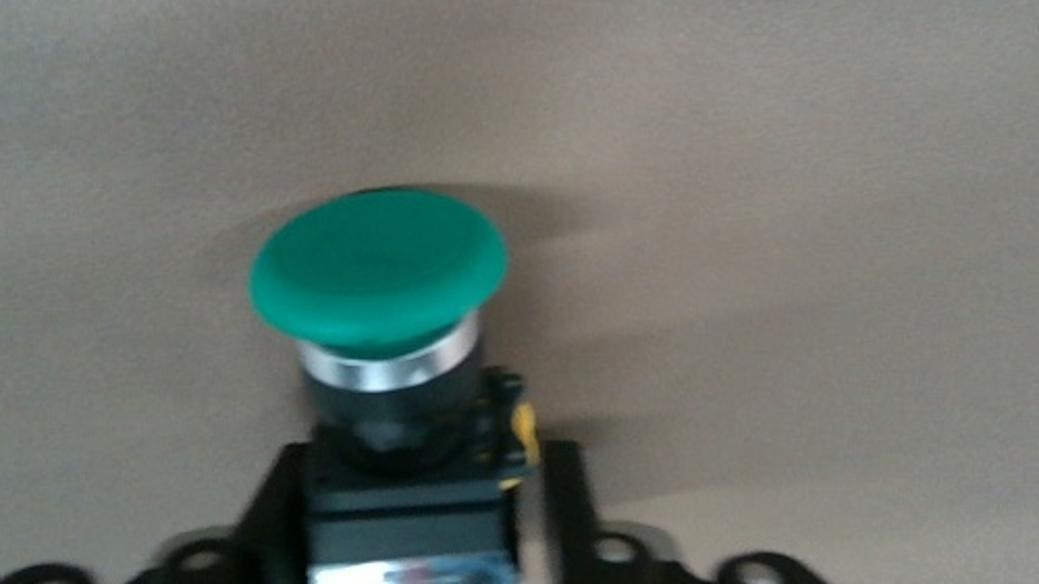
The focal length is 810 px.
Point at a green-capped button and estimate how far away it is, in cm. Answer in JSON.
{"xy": [368, 275], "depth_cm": 11.4}
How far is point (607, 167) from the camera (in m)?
0.136
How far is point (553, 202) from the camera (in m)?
0.138
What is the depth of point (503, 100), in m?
0.132
